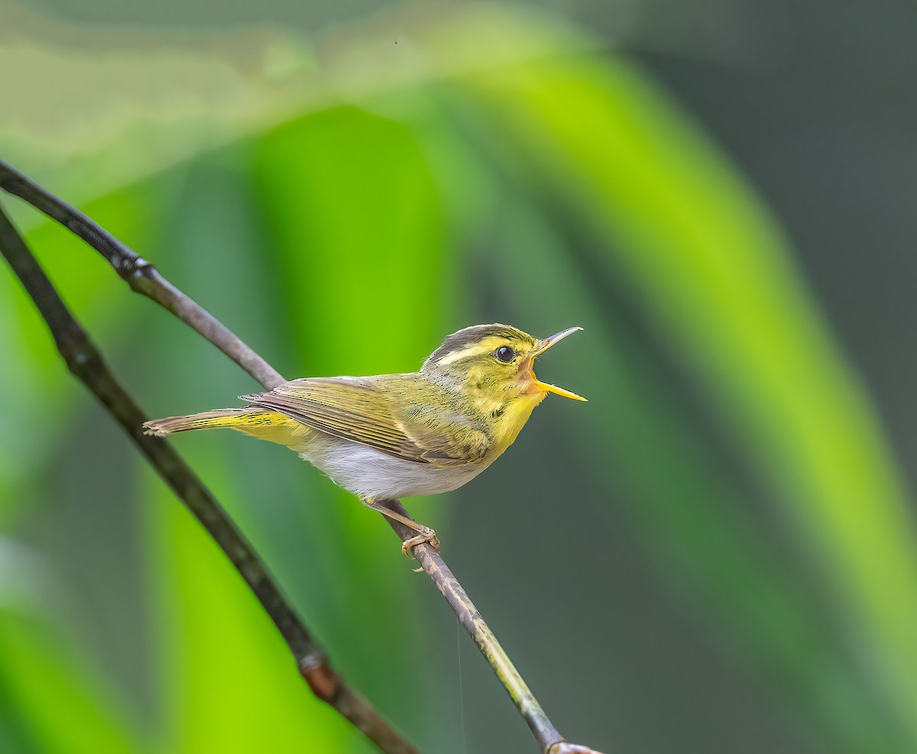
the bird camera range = 0.345 metres
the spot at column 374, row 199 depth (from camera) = 0.362 metres
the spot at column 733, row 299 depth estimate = 0.398 metres
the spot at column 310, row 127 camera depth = 0.374 metres
